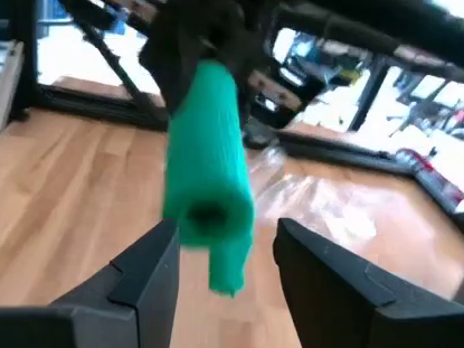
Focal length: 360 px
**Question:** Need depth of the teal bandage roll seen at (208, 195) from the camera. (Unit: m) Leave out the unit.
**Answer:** 0.128

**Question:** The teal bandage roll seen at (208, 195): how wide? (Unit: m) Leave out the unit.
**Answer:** 0.032

